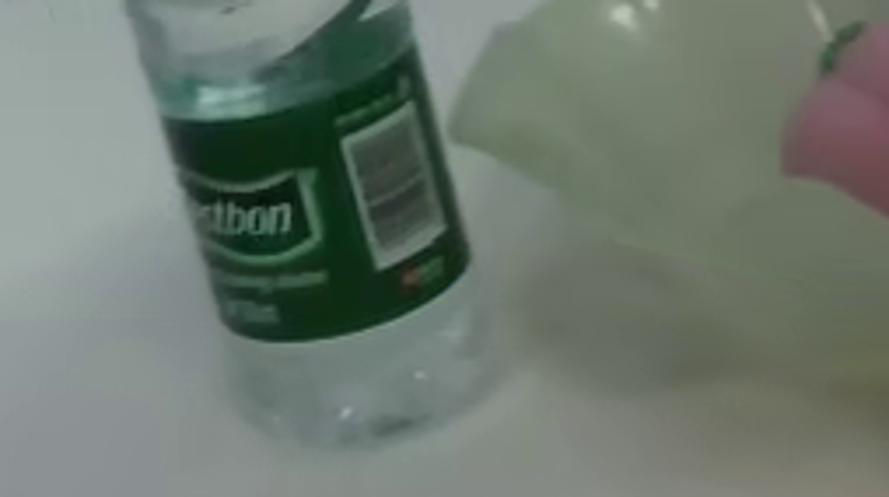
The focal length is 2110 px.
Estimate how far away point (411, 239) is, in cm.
45.6
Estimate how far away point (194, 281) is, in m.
0.582
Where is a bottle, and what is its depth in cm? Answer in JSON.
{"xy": [292, 138], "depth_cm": 44.4}
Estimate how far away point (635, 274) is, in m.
0.511
